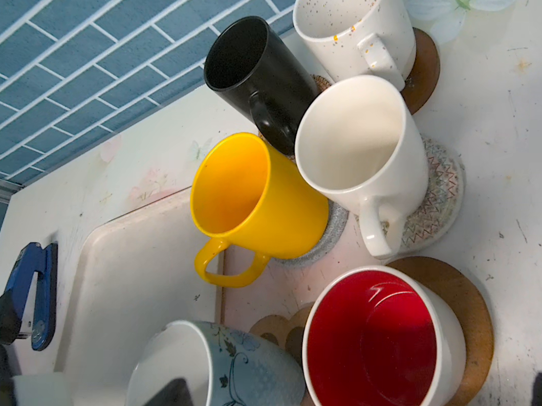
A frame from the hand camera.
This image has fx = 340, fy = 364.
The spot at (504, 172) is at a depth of 24.6 centimeters.
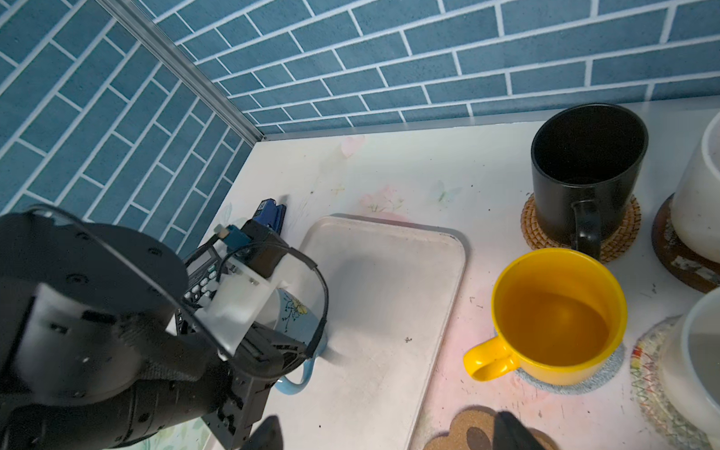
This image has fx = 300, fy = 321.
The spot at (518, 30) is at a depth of 36.2 centimeters.
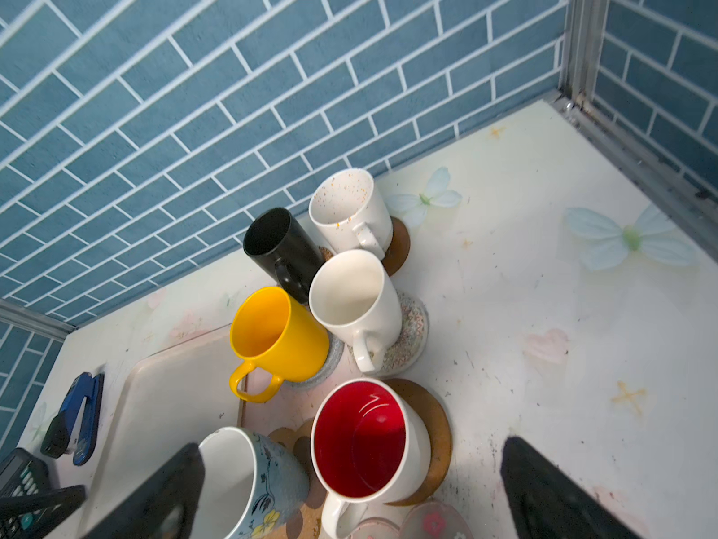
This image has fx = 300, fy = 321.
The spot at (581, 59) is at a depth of 46.2 centimeters.
